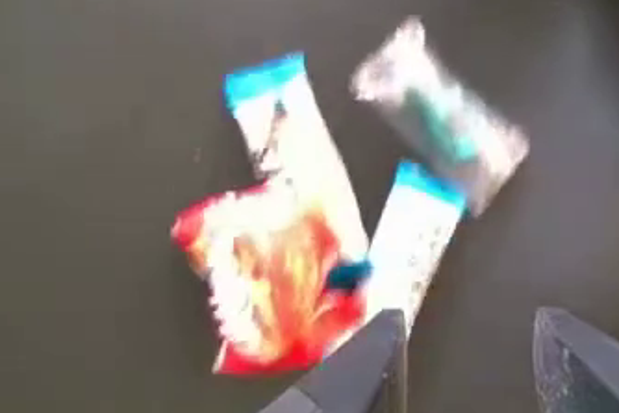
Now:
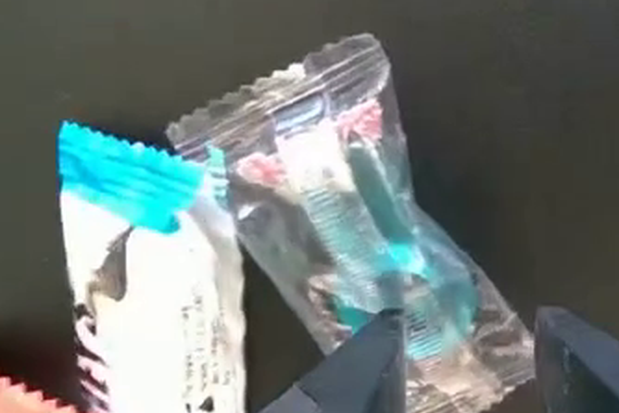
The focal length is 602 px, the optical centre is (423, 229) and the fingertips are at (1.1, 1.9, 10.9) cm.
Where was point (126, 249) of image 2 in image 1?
[283, 101]
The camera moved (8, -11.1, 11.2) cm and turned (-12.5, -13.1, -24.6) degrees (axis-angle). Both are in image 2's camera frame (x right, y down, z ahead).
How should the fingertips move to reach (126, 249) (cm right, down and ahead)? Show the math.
Match in image 1: (283, 101)
Lens distortion: small
Corrected for the turn = (283, 101) rotated by (12.5, 13.1, 24.6) degrees = (513, -60)
Parallax in x = 513 - 126 = 387 px
Pixels from centre = 513 - 423 = 90 px
Depth = (focal length · move right - pixels from centre · move ahead) / parallax = (602 · 8 - 90 · 11.2) / 387 = (4816 - 1008) / 387 = 3808 / 387 = 9.8 cm
Right of the camera = (x - centre x) · depth / focal length = (126 - 423) · 9.8 / 602 = -4.8 cm
Down from the camera = (y - centre y) · depth / focal length = (249 - 229) · 9.8 / 602 = 0.3 cm
From the fingertips = (right, down, depth) - fingertips = (-4.8, 0.3, 9.8) - (1.1, 1.9, 10.9) = (-5.9, -1.6, -1.1) cm
Between the fingers? no
